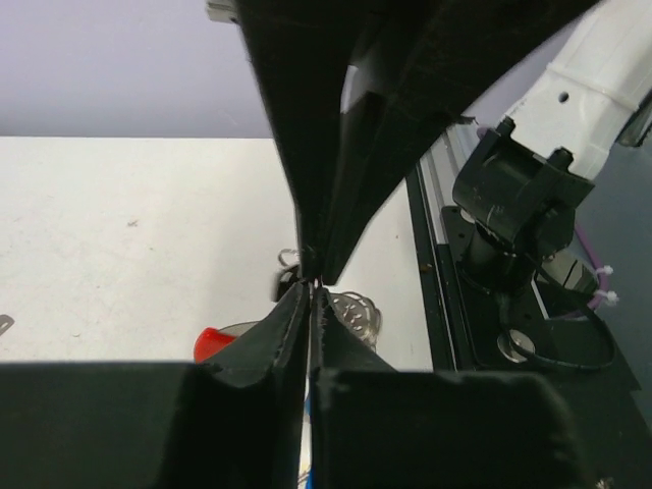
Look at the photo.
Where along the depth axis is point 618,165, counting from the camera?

Maybe 52.2cm.

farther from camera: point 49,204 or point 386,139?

point 49,204

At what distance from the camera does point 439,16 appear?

Approximately 6.4cm.

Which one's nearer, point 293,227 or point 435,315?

Point 435,315 sits closer.

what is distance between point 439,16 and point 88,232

roughly 47.6cm

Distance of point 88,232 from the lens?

Roughly 44.5cm.

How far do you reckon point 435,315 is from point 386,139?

About 30.3cm apart.

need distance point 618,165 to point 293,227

That's roughly 43.8cm.

